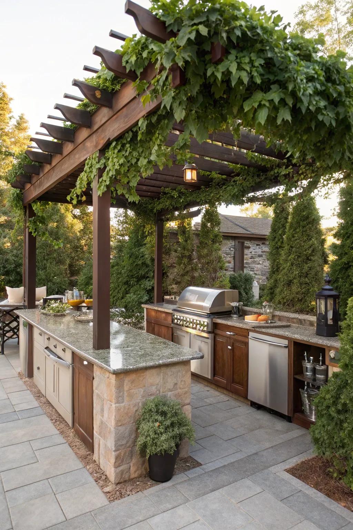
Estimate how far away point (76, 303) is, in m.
5.07
